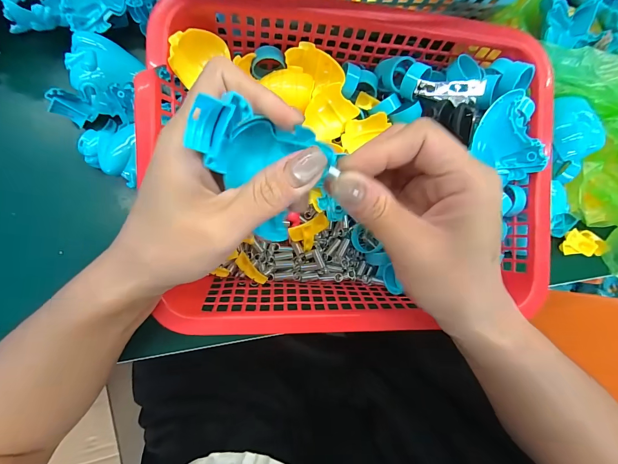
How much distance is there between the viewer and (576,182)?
26.9 cm

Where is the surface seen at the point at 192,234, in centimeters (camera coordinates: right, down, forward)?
(-5.1, 0.1, 13.9)

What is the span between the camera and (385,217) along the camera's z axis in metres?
0.158

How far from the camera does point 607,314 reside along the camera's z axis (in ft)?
1.209

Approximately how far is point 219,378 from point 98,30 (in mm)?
388

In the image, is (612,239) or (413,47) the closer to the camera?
(413,47)

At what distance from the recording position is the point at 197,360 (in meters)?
0.427

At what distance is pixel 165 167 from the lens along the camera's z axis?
0.444 feet

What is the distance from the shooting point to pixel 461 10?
251 millimetres

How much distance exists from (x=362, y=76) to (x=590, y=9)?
0.201m

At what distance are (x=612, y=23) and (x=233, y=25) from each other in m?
0.339

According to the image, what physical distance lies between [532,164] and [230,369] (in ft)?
1.309

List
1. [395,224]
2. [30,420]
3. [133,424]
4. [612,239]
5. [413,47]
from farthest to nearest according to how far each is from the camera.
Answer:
[133,424]
[612,239]
[413,47]
[30,420]
[395,224]

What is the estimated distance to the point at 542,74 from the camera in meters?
0.234

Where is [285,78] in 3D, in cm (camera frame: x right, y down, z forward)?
(-1.7, -11.4, 23.3)

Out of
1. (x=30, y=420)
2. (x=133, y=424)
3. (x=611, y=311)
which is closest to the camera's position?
(x=30, y=420)

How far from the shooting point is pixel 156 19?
0.189 meters

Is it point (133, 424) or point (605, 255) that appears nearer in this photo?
point (605, 255)

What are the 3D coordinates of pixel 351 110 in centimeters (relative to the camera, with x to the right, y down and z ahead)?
(3.3, -9.4, 24.4)

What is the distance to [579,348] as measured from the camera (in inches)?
15.77

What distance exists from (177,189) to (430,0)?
23.9cm

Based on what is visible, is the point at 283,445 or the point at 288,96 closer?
the point at 288,96
